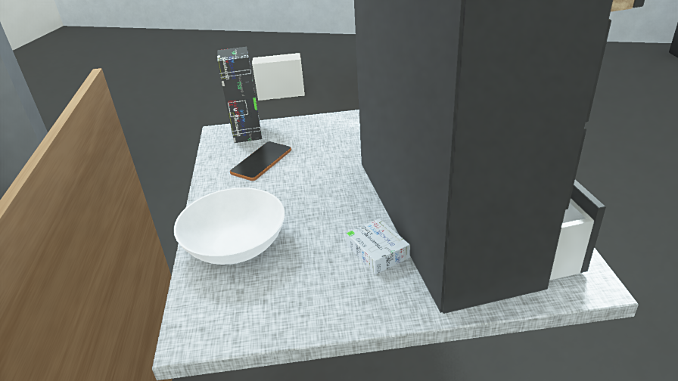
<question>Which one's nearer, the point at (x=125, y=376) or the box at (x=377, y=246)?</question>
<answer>box at (x=377, y=246)</answer>
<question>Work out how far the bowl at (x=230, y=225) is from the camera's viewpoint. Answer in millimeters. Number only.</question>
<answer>996</answer>
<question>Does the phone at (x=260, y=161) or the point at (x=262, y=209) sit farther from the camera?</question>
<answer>phone at (x=260, y=161)</answer>
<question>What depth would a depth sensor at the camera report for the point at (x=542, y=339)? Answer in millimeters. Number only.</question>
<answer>1548</answer>
